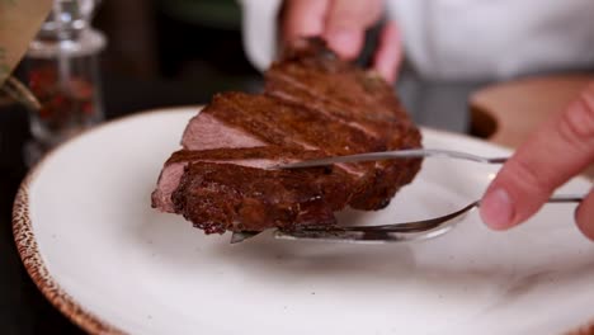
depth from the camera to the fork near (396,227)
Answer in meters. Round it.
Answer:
0.49 m
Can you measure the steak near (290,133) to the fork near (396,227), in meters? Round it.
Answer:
0.06 m
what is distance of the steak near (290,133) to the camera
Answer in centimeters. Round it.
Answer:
47 cm
